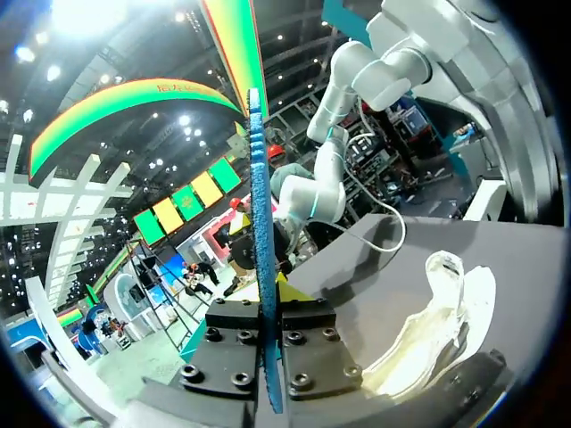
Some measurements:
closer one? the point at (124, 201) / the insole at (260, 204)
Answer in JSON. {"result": "insole at (260, 204)"}
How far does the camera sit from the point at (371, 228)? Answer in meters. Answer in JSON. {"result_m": 0.802}
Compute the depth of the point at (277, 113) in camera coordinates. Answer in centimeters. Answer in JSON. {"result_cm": 231.3}
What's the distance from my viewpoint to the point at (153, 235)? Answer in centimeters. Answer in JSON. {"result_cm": 621.0}
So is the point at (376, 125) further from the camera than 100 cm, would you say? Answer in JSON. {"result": true}
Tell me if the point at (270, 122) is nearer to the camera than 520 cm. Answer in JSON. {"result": true}
